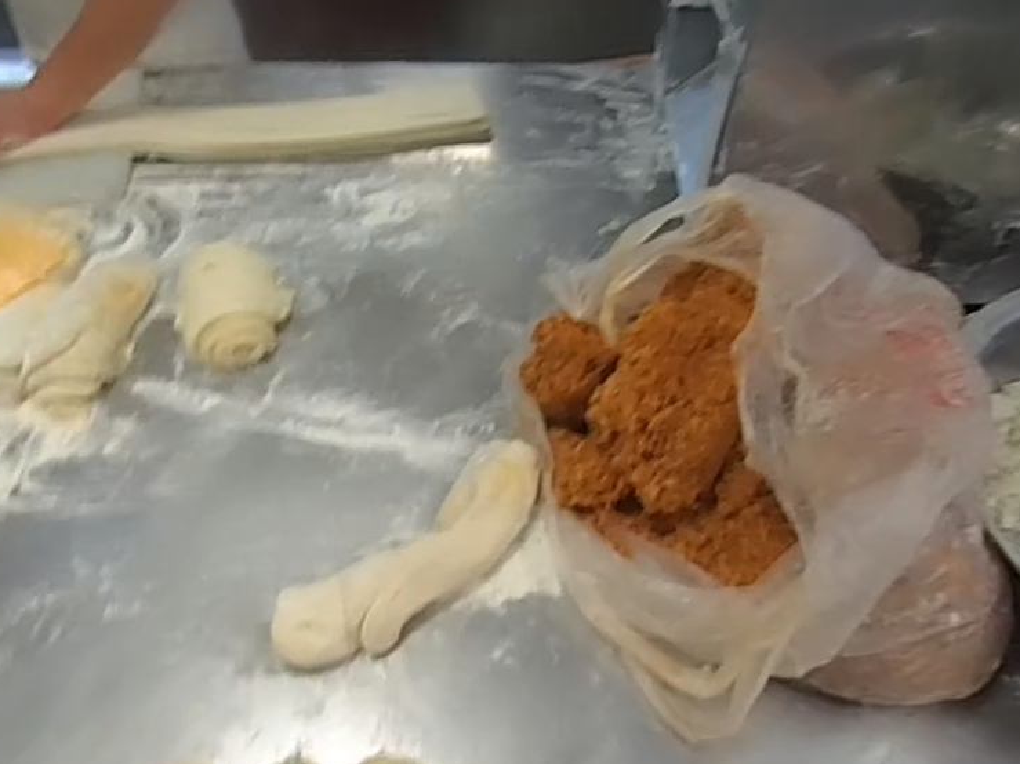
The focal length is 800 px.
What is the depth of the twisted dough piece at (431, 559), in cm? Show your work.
Edges: (278, 658), (541, 469)
True size ≈ 23.6 cm
Apparent size = √((541 - 278)² + (658 - 469)²) = 324 px
Distance = focal length · true size / apparent size = 800 · 23.6 / 324 = 58.3 cm
